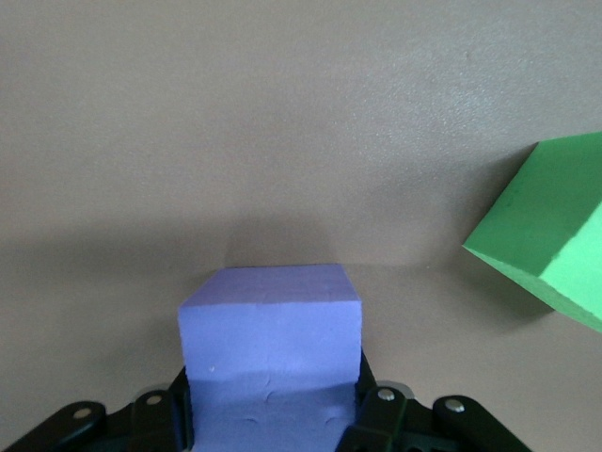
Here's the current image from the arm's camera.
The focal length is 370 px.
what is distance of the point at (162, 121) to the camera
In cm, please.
17.2 cm
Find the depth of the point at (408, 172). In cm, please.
17.3 cm
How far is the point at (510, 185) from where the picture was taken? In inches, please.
6.7 in
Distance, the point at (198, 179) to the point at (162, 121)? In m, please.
0.032 m
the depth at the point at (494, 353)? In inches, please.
7.3 in
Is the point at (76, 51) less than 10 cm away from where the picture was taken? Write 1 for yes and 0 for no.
0
